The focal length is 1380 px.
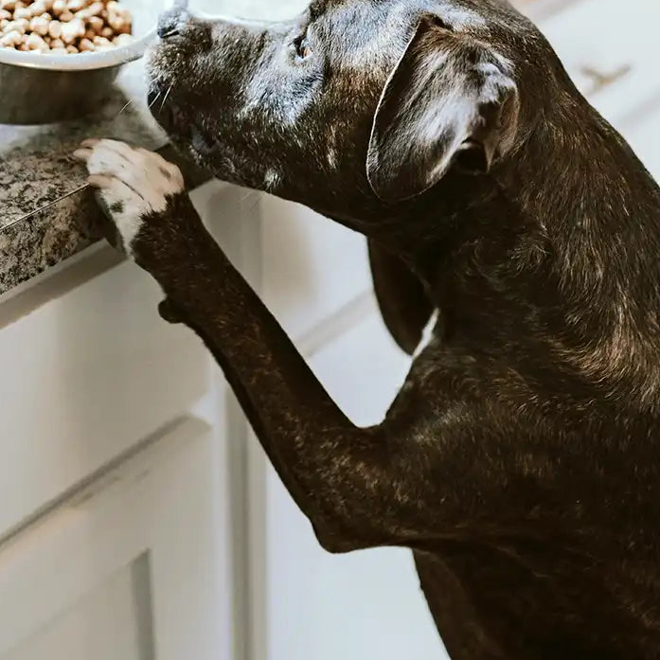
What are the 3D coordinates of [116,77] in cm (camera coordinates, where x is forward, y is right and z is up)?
(119, -19, 22)

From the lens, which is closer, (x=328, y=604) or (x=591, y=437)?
(x=591, y=437)

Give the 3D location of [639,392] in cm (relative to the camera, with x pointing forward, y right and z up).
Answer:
(117, 26, -5)

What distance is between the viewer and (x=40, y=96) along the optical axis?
42.4 inches

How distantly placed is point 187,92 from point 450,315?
30 centimetres

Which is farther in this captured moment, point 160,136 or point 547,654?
point 547,654

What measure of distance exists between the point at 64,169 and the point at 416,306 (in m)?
0.46

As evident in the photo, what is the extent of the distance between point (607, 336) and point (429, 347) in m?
0.16

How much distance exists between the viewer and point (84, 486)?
120 cm

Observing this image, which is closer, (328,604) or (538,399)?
(538,399)

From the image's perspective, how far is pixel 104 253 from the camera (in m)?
1.13

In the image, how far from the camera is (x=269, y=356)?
1157 mm

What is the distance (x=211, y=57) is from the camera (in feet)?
3.79

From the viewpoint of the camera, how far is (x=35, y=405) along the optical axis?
1.10 metres

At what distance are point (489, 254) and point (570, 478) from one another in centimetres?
21

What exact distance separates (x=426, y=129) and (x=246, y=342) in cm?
26

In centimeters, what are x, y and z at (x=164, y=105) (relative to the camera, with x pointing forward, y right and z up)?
(113, -14, 19)

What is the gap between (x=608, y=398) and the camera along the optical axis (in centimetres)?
116

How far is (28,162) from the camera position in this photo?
109 cm

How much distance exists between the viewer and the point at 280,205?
4.18 ft

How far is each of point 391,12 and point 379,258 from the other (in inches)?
12.3
